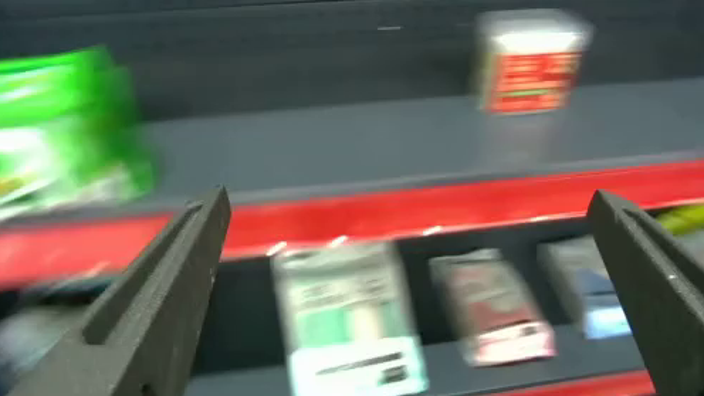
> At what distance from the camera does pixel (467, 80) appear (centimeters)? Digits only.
54.5
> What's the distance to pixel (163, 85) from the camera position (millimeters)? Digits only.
579
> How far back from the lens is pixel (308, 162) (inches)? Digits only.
16.8
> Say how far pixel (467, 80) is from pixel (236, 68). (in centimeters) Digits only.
28.6
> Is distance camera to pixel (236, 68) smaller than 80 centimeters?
Yes
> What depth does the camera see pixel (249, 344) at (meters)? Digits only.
0.792
